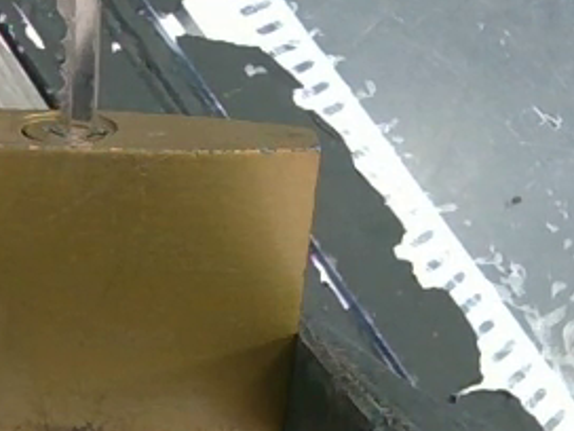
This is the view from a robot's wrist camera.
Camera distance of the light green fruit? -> No light green fruit in this image
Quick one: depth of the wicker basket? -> Not in this picture
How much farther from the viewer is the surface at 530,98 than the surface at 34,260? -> 345 mm
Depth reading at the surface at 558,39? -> 498 mm
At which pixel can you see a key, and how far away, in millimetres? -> 79,15, 121 mm
